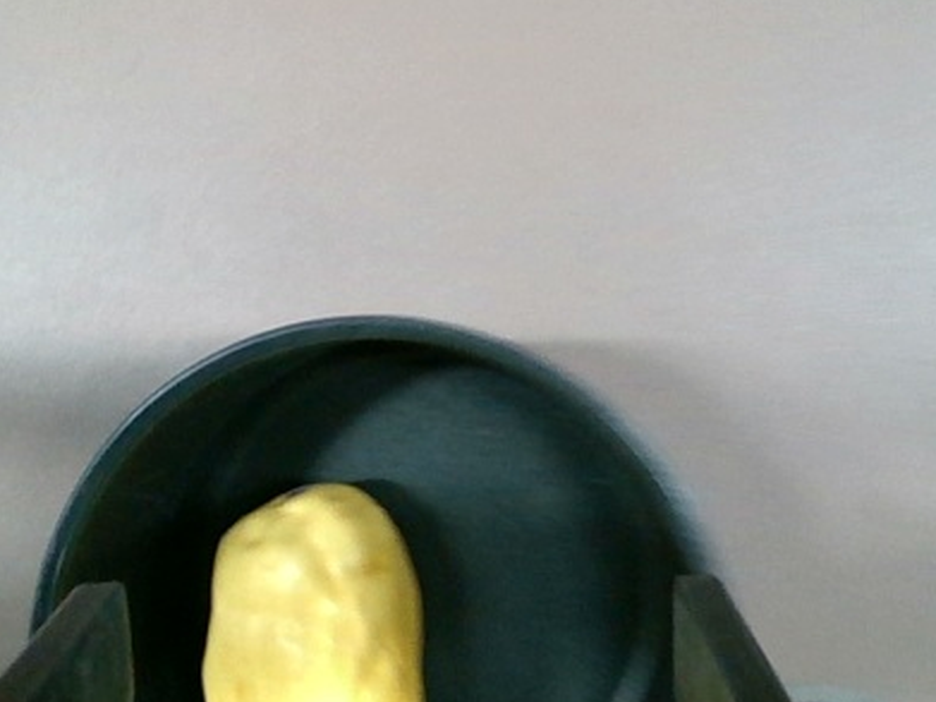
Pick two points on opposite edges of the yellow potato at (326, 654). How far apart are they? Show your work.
Physical size ≈ 5.8 cm
Edge pixels: (204, 654), (422, 654)
Apparent size = 422 - 204 = 218 px
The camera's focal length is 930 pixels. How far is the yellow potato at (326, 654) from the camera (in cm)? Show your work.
Depth = focal length * physical size / apparent size = 930 * 5.8 / 218 = 24.7 cm
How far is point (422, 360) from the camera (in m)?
0.29
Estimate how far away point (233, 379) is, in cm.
24.9
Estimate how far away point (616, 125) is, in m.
0.30
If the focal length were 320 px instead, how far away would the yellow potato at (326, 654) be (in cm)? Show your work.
Depth = focal length * physical size / apparent size = 320 * 5.8 / 218 = 8.5 cm
